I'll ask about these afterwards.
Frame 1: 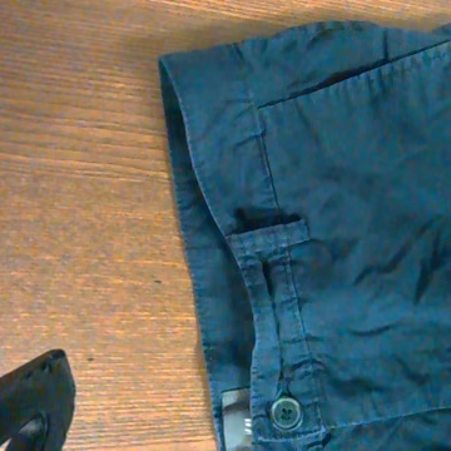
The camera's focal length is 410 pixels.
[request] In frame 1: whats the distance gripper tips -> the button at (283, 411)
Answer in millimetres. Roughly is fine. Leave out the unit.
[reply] 139
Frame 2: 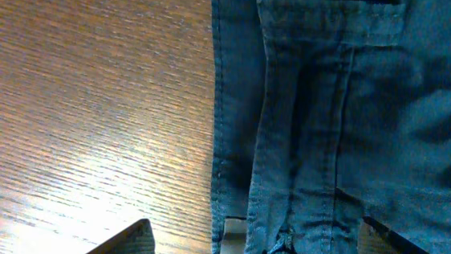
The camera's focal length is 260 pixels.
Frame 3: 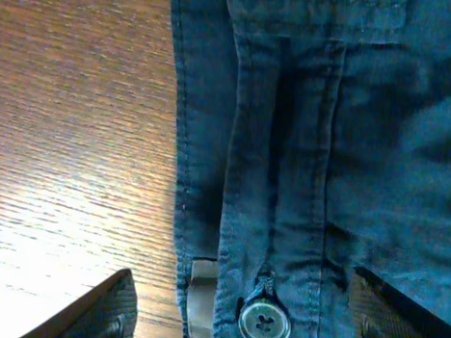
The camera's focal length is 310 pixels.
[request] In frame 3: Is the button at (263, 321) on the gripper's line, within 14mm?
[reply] No
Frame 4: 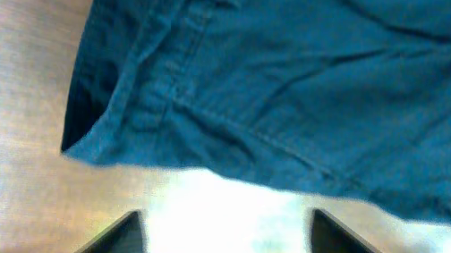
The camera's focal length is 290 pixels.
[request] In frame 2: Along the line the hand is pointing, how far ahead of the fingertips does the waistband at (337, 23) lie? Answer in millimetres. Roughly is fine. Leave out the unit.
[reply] 29
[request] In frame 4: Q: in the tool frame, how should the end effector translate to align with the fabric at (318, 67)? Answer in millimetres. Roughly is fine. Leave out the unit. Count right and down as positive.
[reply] (53, -26)
